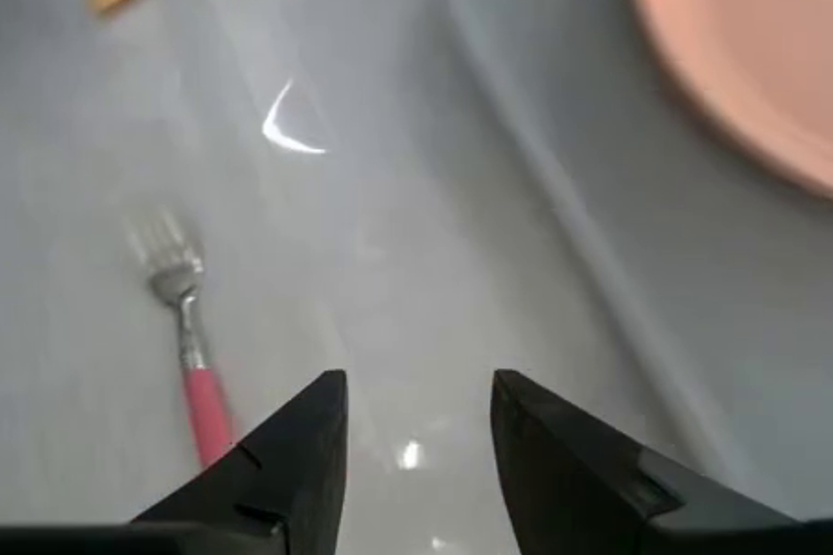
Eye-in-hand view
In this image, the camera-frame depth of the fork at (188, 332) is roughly 27 centimeters.
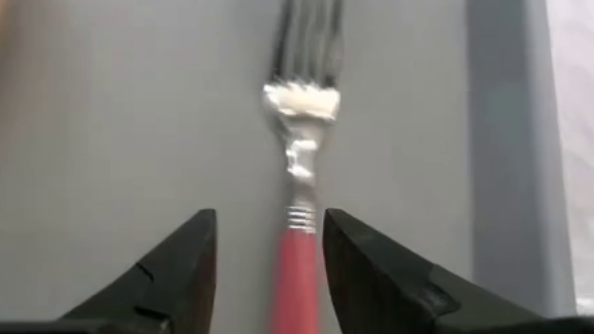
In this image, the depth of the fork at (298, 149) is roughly 16 centimeters.
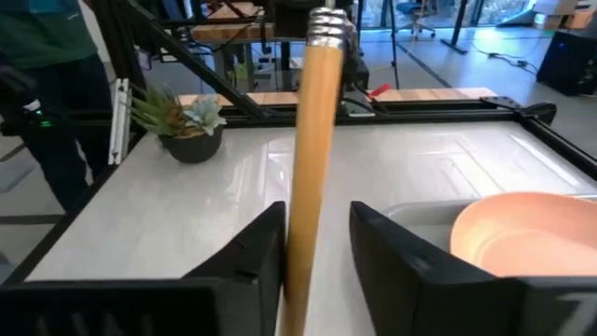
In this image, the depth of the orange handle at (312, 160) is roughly 8 centimeters.
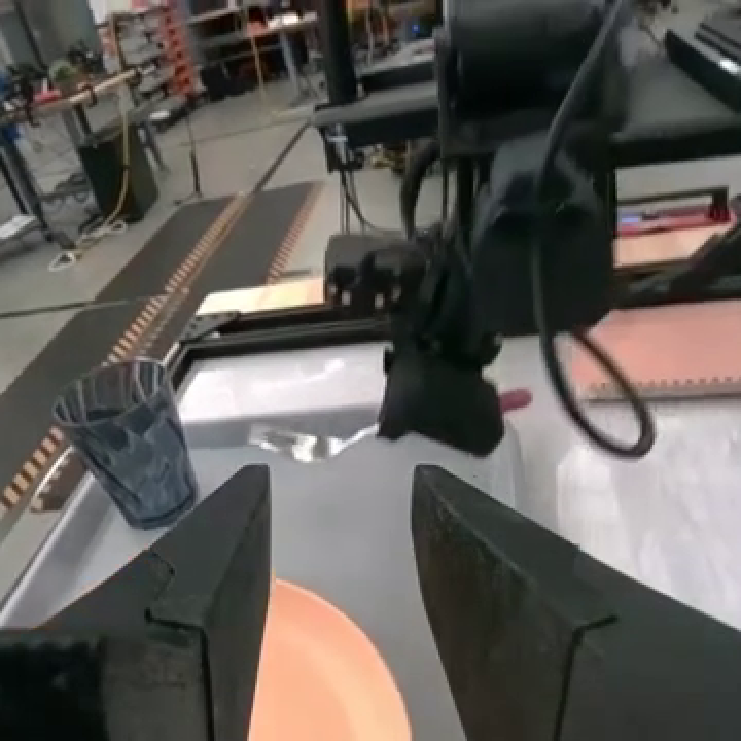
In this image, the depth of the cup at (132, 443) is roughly 48 centimeters.
